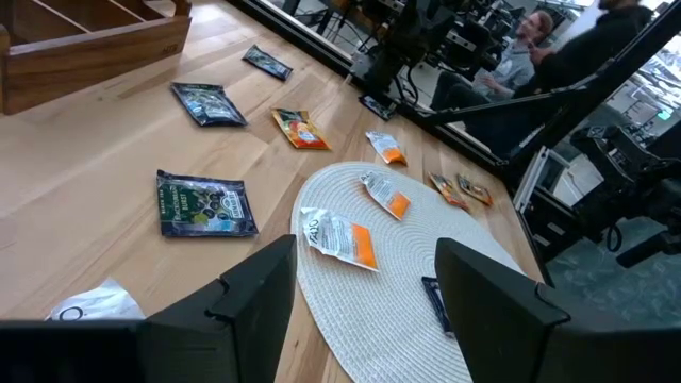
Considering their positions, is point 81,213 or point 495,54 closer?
point 81,213

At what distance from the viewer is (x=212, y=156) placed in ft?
1.105

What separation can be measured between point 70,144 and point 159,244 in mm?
111

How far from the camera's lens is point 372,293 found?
315 mm

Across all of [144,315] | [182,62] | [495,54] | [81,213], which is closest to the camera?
[144,315]

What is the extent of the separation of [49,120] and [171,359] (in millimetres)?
320

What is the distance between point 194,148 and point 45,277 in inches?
6.64

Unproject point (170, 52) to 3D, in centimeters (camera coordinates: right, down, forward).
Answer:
(-21.3, -17.6, 42.3)

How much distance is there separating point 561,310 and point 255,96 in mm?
461

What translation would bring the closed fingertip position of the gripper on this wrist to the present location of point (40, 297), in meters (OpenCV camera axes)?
(-0.174, 0.037, 0.075)

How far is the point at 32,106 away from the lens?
267 millimetres

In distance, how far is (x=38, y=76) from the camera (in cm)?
25.8

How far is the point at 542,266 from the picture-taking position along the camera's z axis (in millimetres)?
558

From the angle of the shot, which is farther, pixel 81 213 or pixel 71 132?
pixel 71 132

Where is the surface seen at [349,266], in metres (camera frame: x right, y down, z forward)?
(0.006, 0.068, 0.324)

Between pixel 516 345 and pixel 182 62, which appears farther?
pixel 182 62

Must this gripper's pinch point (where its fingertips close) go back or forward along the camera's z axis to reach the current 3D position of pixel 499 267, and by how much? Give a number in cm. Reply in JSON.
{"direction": "back", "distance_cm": 2.8}

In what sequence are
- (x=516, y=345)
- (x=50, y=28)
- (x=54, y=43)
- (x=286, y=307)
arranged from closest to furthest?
1. (x=516, y=345)
2. (x=286, y=307)
3. (x=54, y=43)
4. (x=50, y=28)

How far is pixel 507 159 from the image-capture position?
2.509 ft

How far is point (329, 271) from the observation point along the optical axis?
0.305 meters

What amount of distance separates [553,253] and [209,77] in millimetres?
837

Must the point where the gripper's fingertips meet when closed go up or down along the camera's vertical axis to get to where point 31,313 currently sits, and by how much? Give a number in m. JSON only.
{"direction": "down", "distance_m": 0.043}

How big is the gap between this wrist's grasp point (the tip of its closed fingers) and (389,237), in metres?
0.287

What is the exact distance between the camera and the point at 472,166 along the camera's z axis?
2.428ft

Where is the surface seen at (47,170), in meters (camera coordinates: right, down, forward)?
(-0.206, -0.017, 0.238)

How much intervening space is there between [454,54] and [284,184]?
1.179ft

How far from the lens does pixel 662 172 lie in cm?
63.2
